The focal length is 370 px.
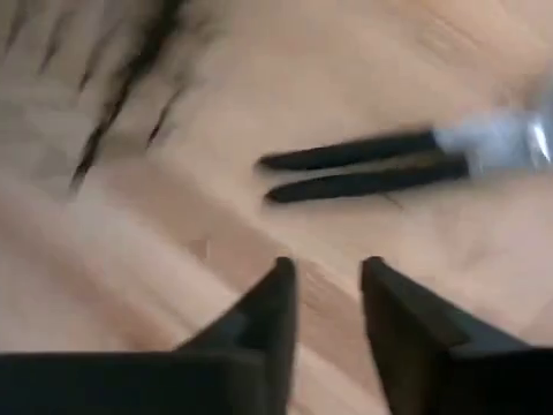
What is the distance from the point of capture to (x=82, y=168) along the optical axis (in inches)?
10.25

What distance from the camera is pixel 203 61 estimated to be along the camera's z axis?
232 millimetres

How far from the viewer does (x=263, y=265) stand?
9.36 inches

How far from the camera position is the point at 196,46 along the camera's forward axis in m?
0.231

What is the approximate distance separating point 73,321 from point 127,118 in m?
0.152

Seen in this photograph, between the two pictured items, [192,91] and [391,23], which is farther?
[192,91]

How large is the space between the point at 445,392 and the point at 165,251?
221 millimetres

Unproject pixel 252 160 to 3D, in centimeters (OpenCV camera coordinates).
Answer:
(-1.4, -2.9, 23.1)

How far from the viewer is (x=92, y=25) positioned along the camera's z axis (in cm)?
24.6

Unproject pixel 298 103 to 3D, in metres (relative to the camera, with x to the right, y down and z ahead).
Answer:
(0.014, -0.062, 0.221)

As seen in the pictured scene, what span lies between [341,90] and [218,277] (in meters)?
0.140

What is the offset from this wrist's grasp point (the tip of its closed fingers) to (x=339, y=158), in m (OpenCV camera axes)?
(0.021, -0.047, 0.107)

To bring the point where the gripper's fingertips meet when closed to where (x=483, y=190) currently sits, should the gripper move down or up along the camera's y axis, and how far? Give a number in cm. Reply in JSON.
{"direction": "up", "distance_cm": 2.8}

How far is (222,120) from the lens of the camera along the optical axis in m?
0.233

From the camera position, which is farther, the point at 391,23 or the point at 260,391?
the point at 391,23

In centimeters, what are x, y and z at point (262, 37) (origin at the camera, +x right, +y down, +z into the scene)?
(-0.8, -10.1, 22.1)

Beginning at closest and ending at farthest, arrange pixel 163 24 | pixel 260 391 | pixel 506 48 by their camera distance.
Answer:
pixel 260 391 → pixel 506 48 → pixel 163 24

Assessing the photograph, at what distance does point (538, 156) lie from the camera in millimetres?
193

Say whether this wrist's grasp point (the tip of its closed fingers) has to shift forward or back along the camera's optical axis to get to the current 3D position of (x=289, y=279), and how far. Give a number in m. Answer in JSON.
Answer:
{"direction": "back", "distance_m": 0.021}

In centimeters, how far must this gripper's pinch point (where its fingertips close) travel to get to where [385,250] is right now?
12.1

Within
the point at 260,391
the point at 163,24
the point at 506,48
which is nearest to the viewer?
the point at 260,391

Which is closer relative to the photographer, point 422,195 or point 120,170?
point 422,195

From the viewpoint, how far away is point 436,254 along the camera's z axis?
0.696ft

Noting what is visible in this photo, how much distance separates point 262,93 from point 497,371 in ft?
0.675

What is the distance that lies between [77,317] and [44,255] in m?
0.051

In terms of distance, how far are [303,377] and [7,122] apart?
269 mm

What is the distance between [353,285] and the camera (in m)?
0.226
